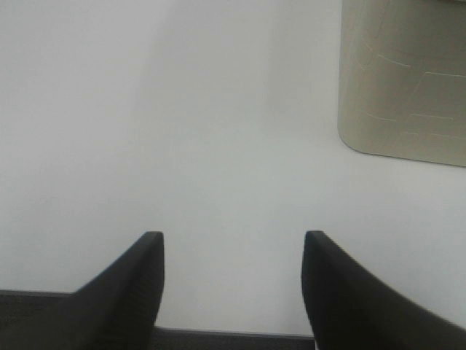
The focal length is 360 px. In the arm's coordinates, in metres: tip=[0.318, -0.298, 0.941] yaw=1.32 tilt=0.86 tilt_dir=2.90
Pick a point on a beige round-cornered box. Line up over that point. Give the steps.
Beige round-cornered box: pixel (400, 80)
Going straight down, the gripper lands at: (228, 318)
Gap right in the picture ~ 0.130 m
Gap up in the picture ~ 0.157 m
Picture right, in the arm's axes = (cos(yaw), sin(yaw)) = (cos(1.32), sin(1.32)) = (0.248, 0.969)
Picture up, in the arm's axes = (-sin(yaw), cos(yaw)) = (-0.969, 0.248)
Move = gap right * picture right + gap up * picture up = 0.130 * (0.248, 0.969) + 0.157 * (-0.969, 0.248) = (-0.120, 0.165) m
Target = tip + move = (0.318, -0.298) + (-0.120, 0.165) = (0.198, -0.133) m
Length of the move = sqrt((-0.120)**2 + 0.165**2) = 0.204 m
Lined up to begin with (within 0.02 m)? 0.204 >= 0.02, so no
